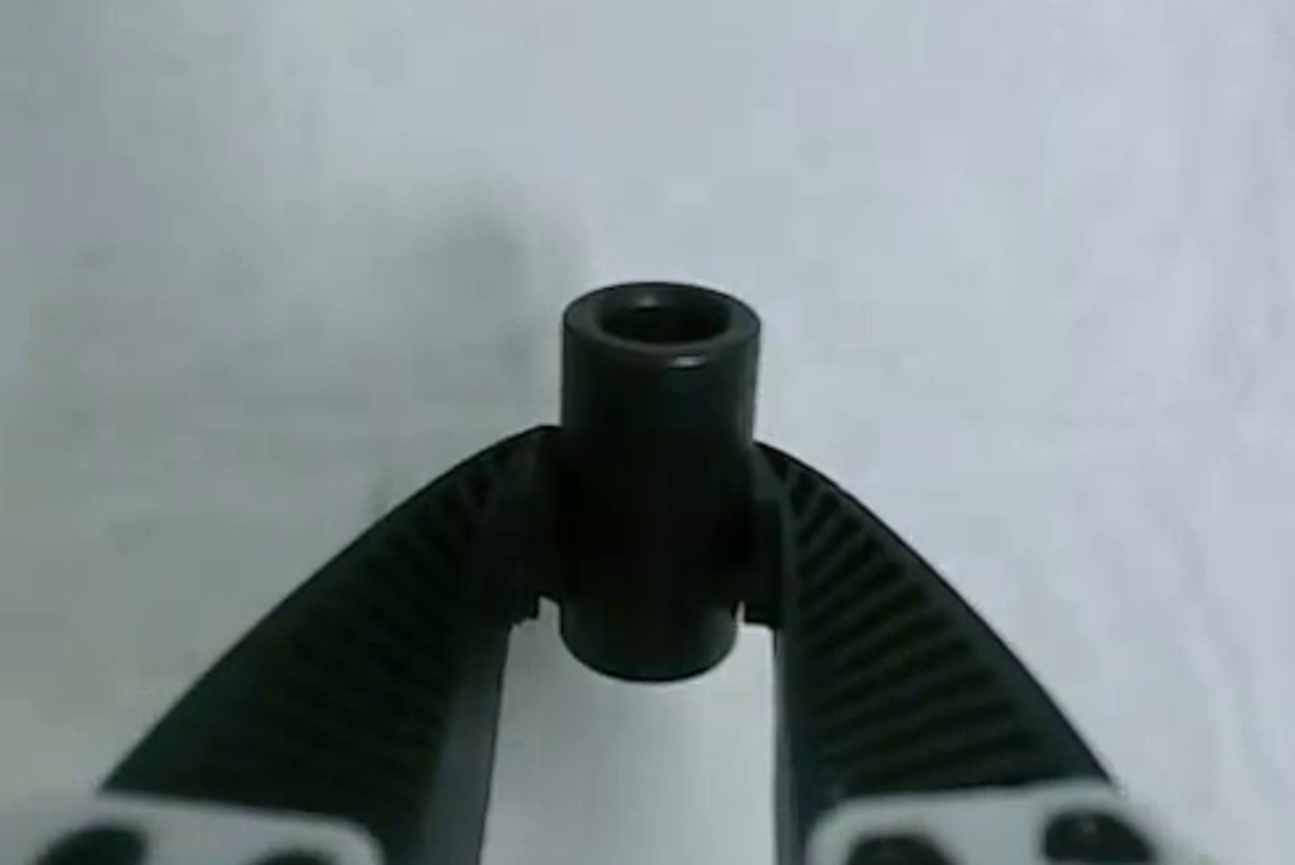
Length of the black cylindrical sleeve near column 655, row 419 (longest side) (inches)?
Estimated 1.7 in.
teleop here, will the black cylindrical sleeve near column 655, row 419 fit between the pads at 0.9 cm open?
No.
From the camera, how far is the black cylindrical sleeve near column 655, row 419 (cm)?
Roughly 11.7 cm from the viewpoint.
